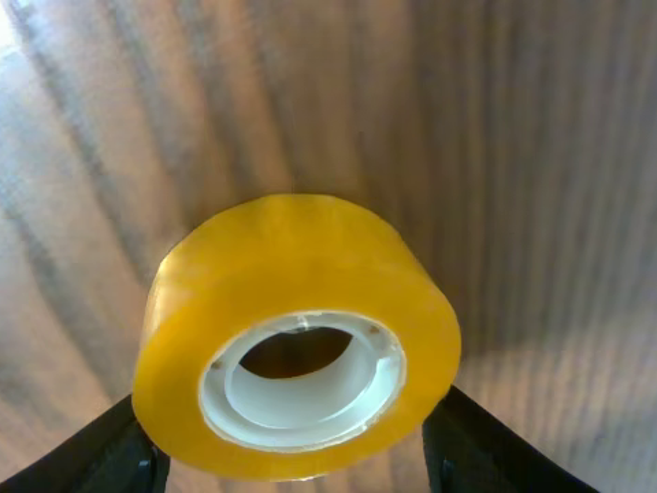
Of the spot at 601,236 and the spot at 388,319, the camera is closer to the spot at 388,319.
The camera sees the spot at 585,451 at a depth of 151 millimetres.
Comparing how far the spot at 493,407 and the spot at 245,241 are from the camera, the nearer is the spot at 245,241.
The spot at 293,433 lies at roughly 83 millimetres from the camera.
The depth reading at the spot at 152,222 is 72 millimetres.
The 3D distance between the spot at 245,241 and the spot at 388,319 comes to 25 millimetres.
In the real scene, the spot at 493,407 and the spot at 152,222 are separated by 102 millimetres, point to point.
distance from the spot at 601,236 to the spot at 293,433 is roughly 75 millimetres
